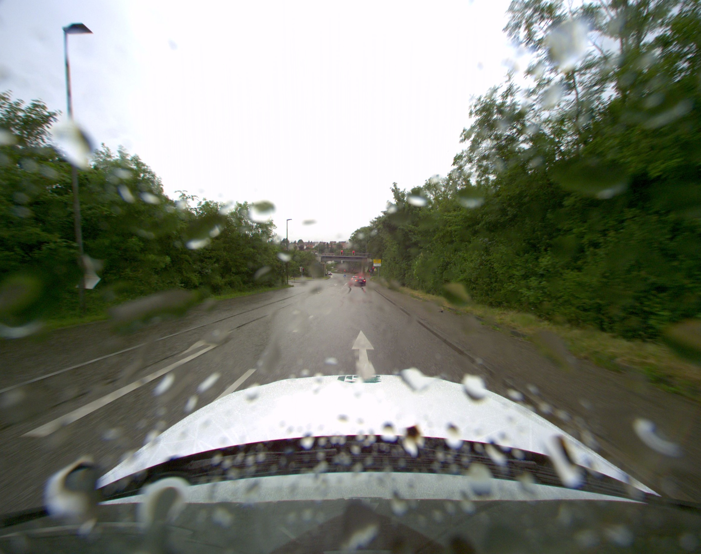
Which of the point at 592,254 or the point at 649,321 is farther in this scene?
the point at 592,254

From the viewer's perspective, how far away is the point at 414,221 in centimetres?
2624

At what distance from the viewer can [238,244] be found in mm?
25984

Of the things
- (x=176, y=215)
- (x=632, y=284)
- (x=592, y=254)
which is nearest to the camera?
(x=632, y=284)

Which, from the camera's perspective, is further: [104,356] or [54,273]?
[54,273]

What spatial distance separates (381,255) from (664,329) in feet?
205

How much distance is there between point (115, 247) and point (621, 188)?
19.4 m

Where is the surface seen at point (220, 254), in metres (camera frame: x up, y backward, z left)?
(1.66, -20.96, 10.80)

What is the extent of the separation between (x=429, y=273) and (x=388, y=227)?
11.8m

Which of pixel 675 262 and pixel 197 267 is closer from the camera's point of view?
pixel 675 262

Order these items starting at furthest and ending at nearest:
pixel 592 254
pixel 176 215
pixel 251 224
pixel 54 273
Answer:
pixel 251 224 > pixel 176 215 > pixel 54 273 > pixel 592 254

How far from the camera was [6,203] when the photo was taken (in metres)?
7.73

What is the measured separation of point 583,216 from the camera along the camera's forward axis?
8054mm

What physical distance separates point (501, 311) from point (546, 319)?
6.50 ft

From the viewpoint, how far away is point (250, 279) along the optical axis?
27.2 m

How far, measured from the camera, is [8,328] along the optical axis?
25.0 ft

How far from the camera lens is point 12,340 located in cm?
673

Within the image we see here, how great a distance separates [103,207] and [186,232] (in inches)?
229

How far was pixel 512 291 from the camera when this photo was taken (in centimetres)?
928

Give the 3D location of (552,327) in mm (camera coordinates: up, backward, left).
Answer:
(-1331, -6857, -5167)

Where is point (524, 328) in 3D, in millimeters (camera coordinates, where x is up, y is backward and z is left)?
(-1425, -7136, -4603)

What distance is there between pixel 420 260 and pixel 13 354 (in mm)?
21315

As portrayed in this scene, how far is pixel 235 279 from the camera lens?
23.0 meters
